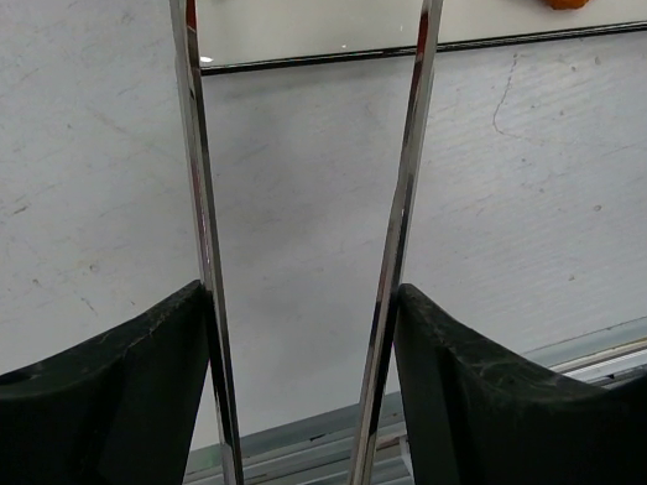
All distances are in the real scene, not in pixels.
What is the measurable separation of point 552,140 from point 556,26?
5.1 centimetres

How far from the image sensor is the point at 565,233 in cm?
23.0

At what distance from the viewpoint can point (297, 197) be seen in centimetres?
22.8

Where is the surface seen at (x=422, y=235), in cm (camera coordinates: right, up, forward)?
(4.8, 0.3, 23.4)

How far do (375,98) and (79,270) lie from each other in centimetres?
17.3

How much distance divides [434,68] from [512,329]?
0.460 ft

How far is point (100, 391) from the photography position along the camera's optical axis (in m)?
0.07

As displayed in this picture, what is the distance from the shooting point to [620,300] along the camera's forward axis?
24.5cm

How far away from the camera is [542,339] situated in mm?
257

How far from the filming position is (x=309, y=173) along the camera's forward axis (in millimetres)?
223

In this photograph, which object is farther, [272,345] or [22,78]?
[272,345]

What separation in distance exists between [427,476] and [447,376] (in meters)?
0.03

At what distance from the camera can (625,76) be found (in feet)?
0.65

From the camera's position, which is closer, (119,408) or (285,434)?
(119,408)

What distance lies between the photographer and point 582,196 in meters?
0.22

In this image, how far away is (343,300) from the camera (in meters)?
0.25

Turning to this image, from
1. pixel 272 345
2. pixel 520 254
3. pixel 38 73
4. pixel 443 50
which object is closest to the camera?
pixel 443 50

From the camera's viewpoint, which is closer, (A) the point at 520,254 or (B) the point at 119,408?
(B) the point at 119,408

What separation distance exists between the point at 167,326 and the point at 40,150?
0.543 feet

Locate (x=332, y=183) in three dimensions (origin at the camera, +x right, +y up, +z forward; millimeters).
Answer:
(4, 27, 225)

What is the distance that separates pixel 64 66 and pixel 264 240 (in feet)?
0.38

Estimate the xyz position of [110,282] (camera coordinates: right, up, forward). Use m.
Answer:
(-0.112, -0.021, 0.254)

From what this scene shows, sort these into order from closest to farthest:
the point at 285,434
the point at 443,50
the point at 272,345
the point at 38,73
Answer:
the point at 443,50 → the point at 38,73 → the point at 272,345 → the point at 285,434
